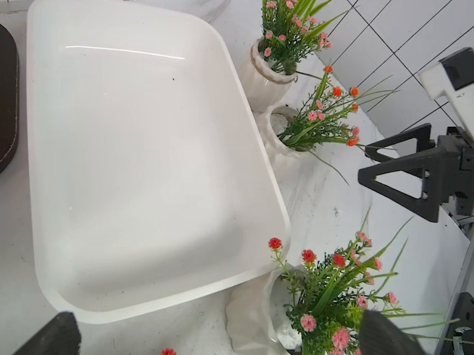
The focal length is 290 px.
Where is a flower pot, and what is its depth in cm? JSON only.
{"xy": [265, 85], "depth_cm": 44.9}
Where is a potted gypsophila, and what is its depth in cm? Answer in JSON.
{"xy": [294, 35], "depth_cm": 42.7}
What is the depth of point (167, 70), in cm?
44.9
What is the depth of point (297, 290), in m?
0.26
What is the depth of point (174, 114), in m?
0.42
